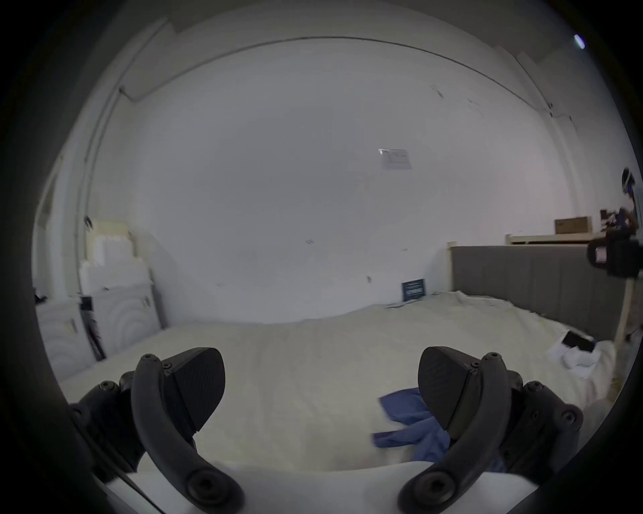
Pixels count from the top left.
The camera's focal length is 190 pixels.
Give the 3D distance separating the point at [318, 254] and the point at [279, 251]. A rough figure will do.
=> roughly 0.25 m
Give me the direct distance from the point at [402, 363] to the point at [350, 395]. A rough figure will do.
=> roughly 0.21 m
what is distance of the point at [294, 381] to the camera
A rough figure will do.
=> Roughly 0.51 m from the viewpoint.
